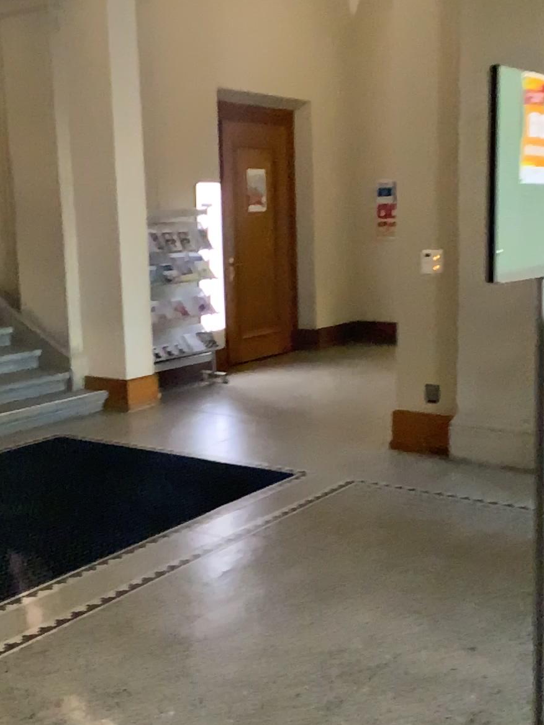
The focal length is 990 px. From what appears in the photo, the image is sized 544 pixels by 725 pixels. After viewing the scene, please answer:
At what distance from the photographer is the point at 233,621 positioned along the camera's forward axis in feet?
12.3

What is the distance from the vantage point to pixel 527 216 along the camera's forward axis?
195 cm

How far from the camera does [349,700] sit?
3.11 m

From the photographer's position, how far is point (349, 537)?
4591 mm

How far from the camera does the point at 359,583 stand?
4.06 meters

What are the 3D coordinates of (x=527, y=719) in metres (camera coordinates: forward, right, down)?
(2.94, 0.77, 1.07)

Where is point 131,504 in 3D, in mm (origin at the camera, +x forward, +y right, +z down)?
(5032, -710, 721)

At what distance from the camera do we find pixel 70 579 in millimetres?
4180

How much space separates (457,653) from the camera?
340cm

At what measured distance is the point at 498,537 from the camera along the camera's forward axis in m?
4.55

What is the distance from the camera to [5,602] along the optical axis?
396cm
